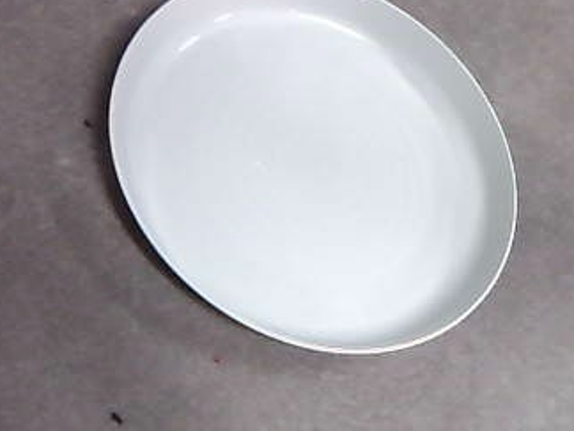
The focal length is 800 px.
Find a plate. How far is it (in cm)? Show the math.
Pixel: (310, 156)
Edges: (161, 9), (466, 315)
Apparent size = sqrt((466 - 161)^2 + (315 - 9)^2) = 432 px
Physical size ≈ 18.6 cm
Depth = focal length * physical size / apparent size = 800 * 18.6 / 432 = 34.4 cm
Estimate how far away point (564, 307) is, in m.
0.40
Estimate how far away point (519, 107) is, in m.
0.44
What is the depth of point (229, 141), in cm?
34.9
